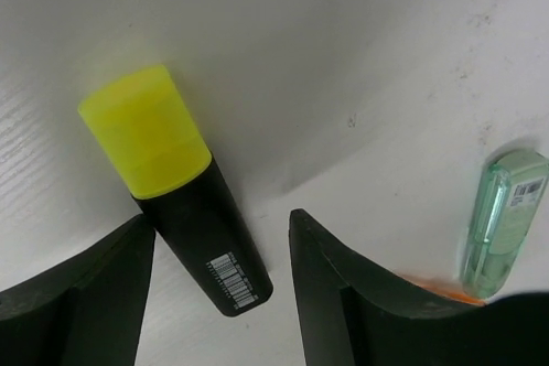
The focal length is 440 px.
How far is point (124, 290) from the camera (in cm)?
10.8
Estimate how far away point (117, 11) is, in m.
0.12
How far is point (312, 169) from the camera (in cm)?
16.0
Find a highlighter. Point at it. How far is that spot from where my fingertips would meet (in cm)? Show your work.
Where the fingertips would meet: pixel (220, 221), depth ≈ 14.9 cm
Highlighter: pixel (139, 120), depth ≈ 11.7 cm
Forward = object depth - fingertip depth = 11.7 - 14.9 = -3.2 cm
Right of the fingertips ≈ -2.1 cm
Down from the fingertips ≈ -3.1 cm
Distance = √(forward² + right² + down²) = √((-3.2)² + (-2.1)² + (-3.1)²) = 4.9 cm
